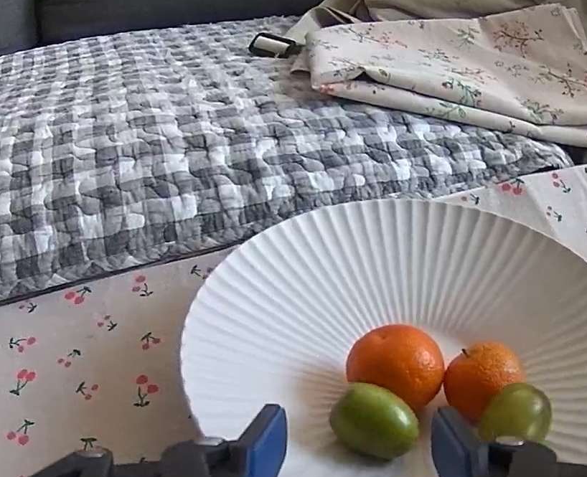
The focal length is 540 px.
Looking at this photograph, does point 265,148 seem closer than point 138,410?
No

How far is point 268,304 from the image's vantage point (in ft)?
0.863

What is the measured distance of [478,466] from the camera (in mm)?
95

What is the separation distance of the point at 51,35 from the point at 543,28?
68.4 centimetres

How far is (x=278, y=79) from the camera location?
46.3 cm

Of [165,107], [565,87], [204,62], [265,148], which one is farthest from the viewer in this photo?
[204,62]

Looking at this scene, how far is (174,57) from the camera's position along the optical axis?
59.3cm

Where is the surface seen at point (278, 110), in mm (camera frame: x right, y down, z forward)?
(-13, -98, 403)

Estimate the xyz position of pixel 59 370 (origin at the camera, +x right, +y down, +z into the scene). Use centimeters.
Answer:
(-13.0, 6.8, 26.7)

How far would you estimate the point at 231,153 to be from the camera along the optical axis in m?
0.366

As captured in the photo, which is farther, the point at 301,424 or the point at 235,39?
the point at 235,39

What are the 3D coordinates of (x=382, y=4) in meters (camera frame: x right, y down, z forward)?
(0.110, -0.313, 0.656)

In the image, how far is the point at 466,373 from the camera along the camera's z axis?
0.212 meters

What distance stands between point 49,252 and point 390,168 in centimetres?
23.5

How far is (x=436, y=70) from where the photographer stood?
0.460 metres

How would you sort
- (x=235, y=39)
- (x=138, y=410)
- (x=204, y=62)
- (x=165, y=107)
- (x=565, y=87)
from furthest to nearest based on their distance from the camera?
(x=235, y=39) → (x=204, y=62) → (x=565, y=87) → (x=165, y=107) → (x=138, y=410)

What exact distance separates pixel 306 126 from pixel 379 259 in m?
0.139

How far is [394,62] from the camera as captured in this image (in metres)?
0.467

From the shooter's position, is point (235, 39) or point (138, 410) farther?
point (235, 39)

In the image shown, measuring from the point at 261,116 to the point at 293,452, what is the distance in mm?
269

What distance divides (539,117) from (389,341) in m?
0.307

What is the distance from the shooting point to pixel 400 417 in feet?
0.634

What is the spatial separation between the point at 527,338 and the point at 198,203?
0.217 m
